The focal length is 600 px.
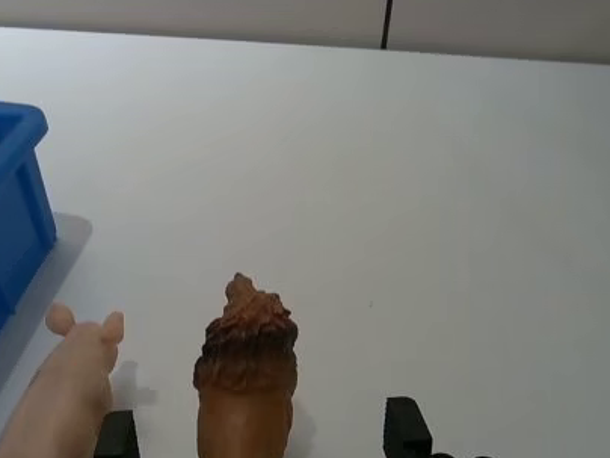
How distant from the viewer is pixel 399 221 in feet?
1.11

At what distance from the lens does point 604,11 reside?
1.589 feet

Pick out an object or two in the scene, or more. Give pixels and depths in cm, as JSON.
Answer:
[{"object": "reddish-brown lion", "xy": [246, 392], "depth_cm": 17.2}, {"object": "pale pink pig", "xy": [49, 419], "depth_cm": 17.2}]

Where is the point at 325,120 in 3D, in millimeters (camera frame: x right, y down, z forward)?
(13, -74, 418)

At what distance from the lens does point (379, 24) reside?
1.659ft

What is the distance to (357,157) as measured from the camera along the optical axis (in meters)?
0.38

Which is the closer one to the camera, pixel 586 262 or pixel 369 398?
pixel 369 398

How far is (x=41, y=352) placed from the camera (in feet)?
0.82

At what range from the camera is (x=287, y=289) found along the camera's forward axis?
291 mm

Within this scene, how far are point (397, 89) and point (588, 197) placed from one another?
6.20 inches

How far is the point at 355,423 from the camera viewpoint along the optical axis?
0.23 m

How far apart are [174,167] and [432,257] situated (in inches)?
6.48

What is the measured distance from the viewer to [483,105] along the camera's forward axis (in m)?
0.44

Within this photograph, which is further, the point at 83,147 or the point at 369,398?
the point at 83,147

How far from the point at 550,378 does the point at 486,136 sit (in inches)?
7.74

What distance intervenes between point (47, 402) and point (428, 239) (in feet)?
0.70

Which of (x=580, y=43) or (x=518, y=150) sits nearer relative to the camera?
(x=518, y=150)

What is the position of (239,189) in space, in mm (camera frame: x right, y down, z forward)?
(-39, -23, 353)
